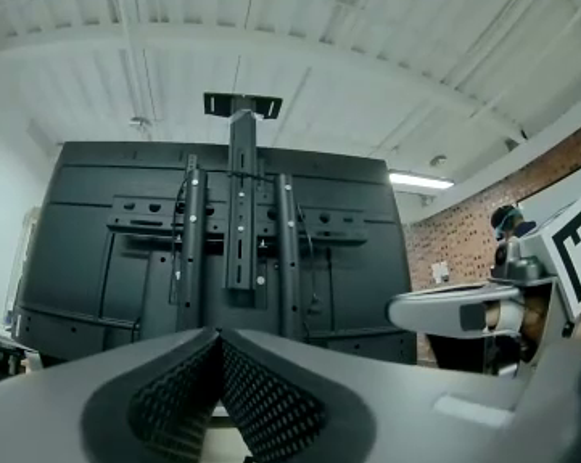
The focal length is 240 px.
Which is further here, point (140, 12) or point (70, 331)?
point (140, 12)

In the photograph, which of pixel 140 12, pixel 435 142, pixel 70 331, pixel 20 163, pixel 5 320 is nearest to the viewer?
pixel 70 331

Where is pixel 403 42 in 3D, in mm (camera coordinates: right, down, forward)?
(955, -1386, 1575)

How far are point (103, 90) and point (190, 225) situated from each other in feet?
6.964

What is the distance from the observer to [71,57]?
108.7 centimetres

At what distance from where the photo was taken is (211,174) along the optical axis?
67.3 centimetres

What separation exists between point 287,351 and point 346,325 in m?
0.616

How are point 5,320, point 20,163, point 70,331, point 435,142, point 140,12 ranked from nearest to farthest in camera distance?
point 70,331 → point 140,12 → point 5,320 → point 20,163 → point 435,142

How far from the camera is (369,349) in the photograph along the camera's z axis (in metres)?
0.629

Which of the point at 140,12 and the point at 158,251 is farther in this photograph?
the point at 140,12

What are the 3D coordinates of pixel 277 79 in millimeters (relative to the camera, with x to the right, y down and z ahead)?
(-47, -1252, 1815)

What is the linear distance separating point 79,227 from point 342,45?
6.628 ft

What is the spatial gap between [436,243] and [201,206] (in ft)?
14.539

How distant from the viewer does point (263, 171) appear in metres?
0.714

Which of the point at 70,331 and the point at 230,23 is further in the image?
the point at 230,23

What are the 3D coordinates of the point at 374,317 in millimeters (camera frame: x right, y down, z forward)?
(238, 237, 682)

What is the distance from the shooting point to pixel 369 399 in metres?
0.061

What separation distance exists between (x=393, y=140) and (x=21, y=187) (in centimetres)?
415.7

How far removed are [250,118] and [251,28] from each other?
4.161 ft

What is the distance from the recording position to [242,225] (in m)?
0.555

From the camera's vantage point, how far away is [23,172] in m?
1.438

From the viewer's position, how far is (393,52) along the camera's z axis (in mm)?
1659

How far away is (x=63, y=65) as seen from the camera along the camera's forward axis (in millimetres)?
1118
